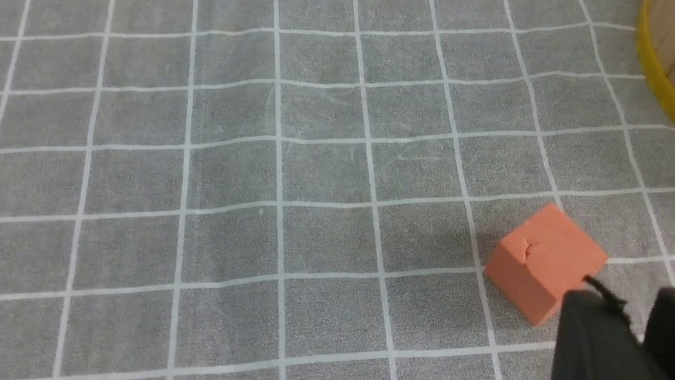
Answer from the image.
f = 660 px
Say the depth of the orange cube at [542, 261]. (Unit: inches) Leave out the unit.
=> 11.1
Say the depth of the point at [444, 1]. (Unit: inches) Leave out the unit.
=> 16.1
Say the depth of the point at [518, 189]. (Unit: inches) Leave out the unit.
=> 13.4
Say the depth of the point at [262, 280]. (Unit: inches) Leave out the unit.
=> 12.2
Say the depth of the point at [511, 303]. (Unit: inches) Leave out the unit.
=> 12.1
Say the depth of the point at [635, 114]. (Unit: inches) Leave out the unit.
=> 14.5
